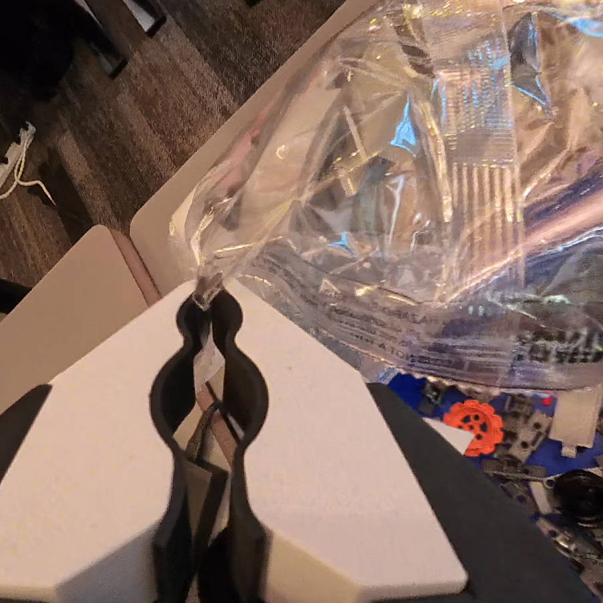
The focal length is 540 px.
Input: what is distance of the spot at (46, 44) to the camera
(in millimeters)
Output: 1800 millimeters
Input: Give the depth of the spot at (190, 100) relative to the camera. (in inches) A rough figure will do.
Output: 63 inches
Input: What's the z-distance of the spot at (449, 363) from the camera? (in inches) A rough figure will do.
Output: 6 inches
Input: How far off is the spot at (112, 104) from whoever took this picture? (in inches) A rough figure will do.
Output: 69 inches
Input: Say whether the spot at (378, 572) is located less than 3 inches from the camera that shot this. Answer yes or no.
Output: yes
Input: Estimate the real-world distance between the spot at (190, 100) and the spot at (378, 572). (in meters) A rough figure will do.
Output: 1.70 meters
